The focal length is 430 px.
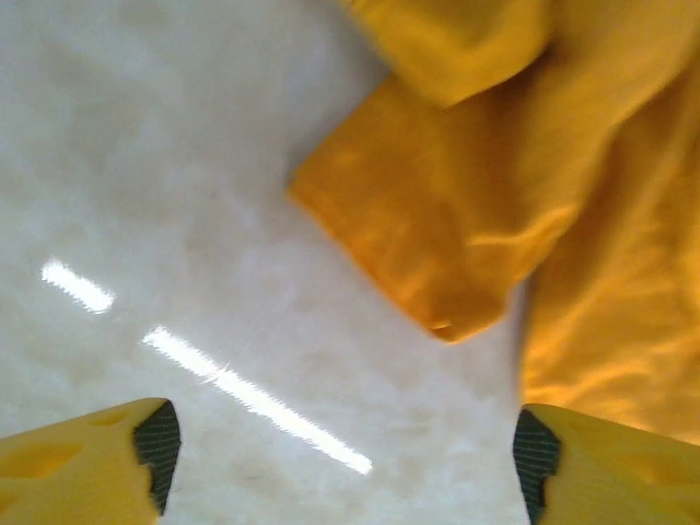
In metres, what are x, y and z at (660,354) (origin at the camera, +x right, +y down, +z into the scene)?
(0.143, 0.040, 0.191)

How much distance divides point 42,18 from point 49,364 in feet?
0.343

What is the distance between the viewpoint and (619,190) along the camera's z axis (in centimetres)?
15.1

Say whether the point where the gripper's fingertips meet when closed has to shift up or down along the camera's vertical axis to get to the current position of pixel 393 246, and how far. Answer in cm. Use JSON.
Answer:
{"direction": "up", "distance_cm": 4.1}

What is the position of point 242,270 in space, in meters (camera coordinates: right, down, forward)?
(-0.034, 0.002, 0.147)

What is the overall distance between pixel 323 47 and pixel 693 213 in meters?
0.158

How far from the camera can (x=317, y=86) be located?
0.449ft

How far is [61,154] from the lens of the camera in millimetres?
126

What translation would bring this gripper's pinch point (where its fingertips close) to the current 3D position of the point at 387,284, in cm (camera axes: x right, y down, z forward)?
(1.5, -2.8, 5.5)

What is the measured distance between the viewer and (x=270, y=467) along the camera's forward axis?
0.556 ft

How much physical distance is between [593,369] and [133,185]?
7.71 inches

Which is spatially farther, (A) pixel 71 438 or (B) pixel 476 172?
(B) pixel 476 172

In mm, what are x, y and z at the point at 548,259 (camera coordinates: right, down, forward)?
(79, -2, 164)

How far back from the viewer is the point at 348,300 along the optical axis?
0.519 ft

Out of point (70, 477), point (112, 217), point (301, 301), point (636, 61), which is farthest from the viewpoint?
point (301, 301)

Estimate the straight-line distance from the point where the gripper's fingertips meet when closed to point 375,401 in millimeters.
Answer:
82

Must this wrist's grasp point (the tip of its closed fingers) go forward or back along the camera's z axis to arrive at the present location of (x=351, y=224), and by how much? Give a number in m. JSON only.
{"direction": "forward", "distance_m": 0.045}

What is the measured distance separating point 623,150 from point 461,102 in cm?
6.2

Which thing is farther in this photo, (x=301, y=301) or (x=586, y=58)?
(x=301, y=301)

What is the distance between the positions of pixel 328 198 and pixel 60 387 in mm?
110

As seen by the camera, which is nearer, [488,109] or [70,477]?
[70,477]

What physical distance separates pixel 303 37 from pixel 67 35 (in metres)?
0.067

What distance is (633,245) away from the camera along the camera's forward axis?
0.169 metres

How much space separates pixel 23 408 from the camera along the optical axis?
143 mm

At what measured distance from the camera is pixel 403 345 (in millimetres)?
168

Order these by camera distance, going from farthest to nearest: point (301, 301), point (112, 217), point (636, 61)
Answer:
point (301, 301) → point (112, 217) → point (636, 61)

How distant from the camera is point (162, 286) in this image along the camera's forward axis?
14.2 cm
